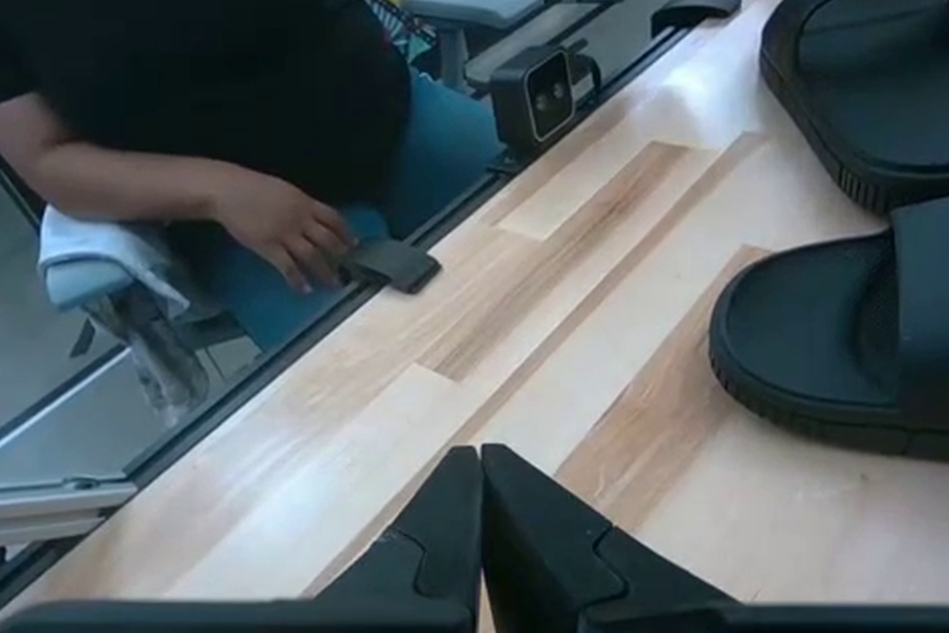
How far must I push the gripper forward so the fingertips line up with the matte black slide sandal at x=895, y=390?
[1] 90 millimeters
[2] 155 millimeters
[1]

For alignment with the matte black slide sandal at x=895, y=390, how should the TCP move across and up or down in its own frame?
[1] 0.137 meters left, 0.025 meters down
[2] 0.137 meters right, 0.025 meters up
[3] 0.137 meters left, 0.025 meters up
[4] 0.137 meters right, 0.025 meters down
[4]

